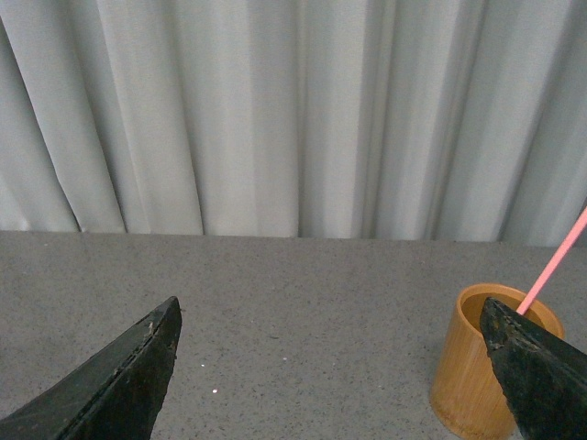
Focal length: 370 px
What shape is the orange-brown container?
It is a round, open-topped cup shape, like a cylinder.
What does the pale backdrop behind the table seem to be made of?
Fabric
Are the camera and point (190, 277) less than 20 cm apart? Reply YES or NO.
NO
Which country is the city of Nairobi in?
Kenya
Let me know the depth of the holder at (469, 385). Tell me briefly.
Roughly 31.4 cm from the viewpoint.
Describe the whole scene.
A dark grey surface stretches back to a pale grey curtain with vertical folds. An orange-brown cup stands on the right with a pink stick leaning out of it. Two dark, ridged gripper fingers reach in from the bottom of the view.
